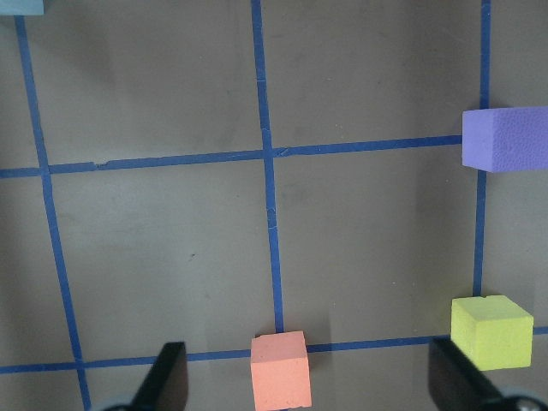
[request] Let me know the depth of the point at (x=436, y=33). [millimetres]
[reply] The point at (x=436, y=33) sits about 414 millimeters away.
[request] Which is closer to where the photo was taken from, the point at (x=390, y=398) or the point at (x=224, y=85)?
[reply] The point at (x=224, y=85) is nearer the lens.
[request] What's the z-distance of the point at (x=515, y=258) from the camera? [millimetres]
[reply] Around 465 millimeters.
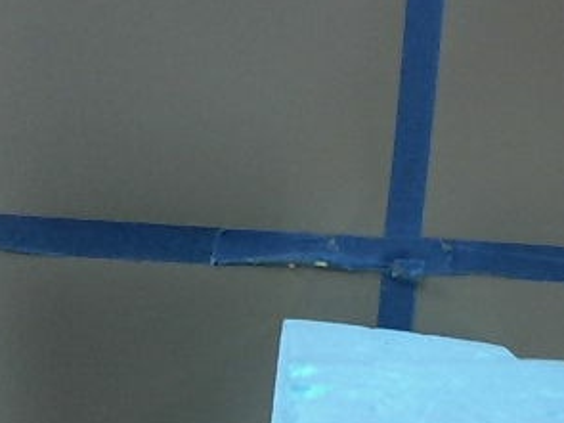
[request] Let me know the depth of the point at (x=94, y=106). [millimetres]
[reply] The point at (x=94, y=106) sits about 237 millimeters away.
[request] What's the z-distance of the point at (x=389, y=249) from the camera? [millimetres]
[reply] Around 238 millimeters.
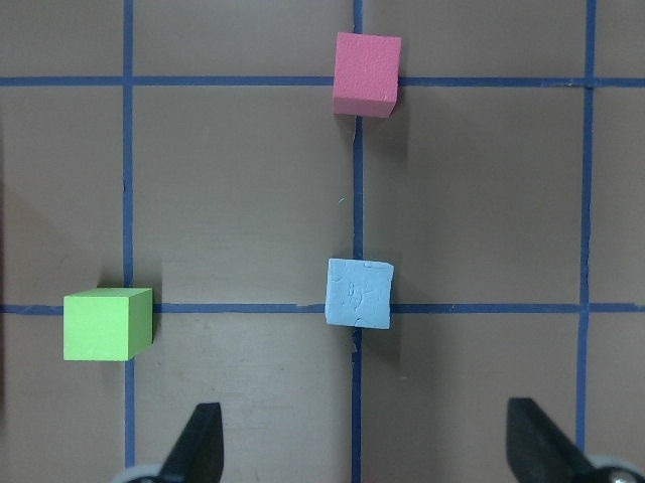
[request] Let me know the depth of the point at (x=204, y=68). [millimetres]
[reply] The point at (x=204, y=68) sits about 487 millimeters away.
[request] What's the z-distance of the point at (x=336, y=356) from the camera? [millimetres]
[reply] Around 495 millimeters.
